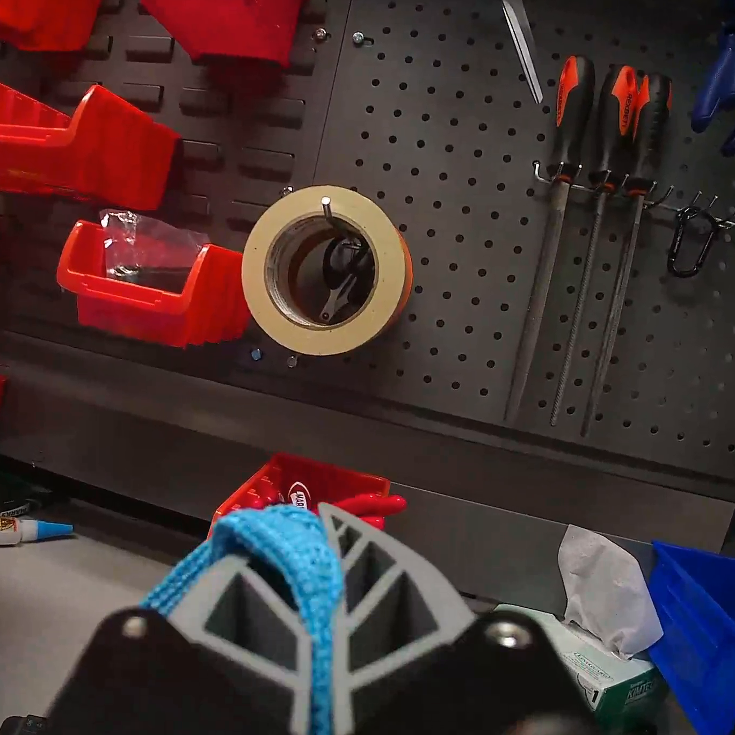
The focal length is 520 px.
- width of the tape roll at x=282, y=288: 11.5 centimeters.
- the tape roll at x=282, y=288 z-depth: 39.9 centimeters.
